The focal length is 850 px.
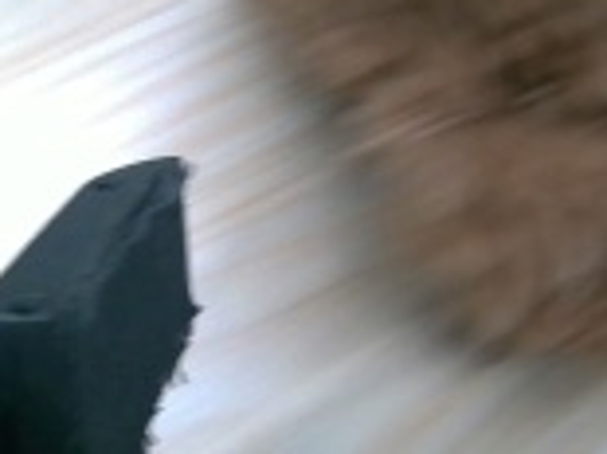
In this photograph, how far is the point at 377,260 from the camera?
144 millimetres

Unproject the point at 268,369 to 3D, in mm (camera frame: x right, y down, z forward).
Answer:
(-5, 22, 133)

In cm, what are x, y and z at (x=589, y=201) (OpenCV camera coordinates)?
(4.3, -0.4, 12.5)

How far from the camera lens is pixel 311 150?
0.156m

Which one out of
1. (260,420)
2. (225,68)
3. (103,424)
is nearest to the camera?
(103,424)

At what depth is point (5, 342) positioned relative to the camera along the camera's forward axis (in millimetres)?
69

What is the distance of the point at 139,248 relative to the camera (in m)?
0.082

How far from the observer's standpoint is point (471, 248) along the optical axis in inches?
5.14

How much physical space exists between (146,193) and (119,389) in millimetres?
22

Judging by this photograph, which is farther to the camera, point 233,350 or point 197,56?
point 197,56

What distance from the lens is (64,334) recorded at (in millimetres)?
68

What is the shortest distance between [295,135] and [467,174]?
40 millimetres

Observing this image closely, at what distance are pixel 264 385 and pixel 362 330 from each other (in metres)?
0.018

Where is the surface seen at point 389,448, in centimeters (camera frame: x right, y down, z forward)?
(1.3, 3.3, 12.7)

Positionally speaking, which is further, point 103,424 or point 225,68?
point 225,68

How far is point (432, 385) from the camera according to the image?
5.21 inches

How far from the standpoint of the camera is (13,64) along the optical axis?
6.42 inches

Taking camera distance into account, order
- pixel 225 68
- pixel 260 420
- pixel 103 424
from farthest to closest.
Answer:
pixel 225 68
pixel 260 420
pixel 103 424

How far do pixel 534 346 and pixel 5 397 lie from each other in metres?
0.089

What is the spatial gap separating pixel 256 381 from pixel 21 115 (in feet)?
0.218

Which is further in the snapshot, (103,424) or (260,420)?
(260,420)

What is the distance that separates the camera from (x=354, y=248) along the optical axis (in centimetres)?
14.5

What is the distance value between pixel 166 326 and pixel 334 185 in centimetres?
6.7
